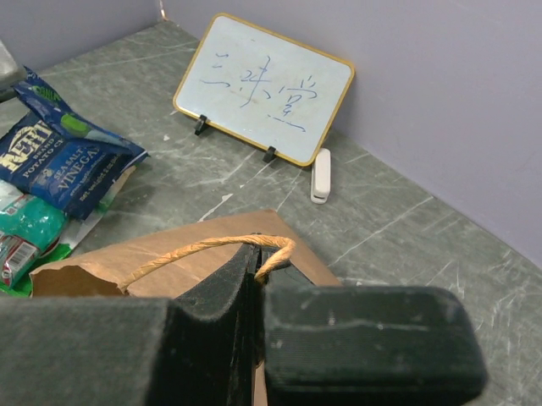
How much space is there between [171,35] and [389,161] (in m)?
0.608

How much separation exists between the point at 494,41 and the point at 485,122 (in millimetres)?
119

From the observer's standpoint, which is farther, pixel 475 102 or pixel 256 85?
pixel 256 85

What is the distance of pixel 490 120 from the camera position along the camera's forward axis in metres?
0.504

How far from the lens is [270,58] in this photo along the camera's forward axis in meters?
0.628

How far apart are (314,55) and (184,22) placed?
0.417 meters

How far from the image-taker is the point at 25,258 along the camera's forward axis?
0.449m

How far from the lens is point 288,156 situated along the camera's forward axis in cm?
61.4

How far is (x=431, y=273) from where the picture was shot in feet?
1.805

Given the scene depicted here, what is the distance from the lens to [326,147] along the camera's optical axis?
676mm

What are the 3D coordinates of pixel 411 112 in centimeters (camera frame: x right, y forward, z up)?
(23.6, 58.4, 15.5)

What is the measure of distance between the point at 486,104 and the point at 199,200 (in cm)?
47.5

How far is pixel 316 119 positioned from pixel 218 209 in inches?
9.52

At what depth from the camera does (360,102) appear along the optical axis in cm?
63.9

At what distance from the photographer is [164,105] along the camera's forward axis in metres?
0.684

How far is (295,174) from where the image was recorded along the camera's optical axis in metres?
0.627

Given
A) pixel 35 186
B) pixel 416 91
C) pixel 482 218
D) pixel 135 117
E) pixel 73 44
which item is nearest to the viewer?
pixel 35 186

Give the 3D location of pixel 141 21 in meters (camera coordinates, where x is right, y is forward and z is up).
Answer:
(-0.347, 0.840, 0.457)

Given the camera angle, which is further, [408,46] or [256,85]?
[256,85]

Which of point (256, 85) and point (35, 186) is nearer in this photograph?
point (35, 186)

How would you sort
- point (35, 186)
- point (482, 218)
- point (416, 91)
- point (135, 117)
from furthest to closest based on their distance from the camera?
point (135, 117) → point (482, 218) → point (416, 91) → point (35, 186)

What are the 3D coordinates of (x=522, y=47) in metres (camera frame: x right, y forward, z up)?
(0.317, 0.425, 0.197)

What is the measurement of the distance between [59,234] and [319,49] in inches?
21.42
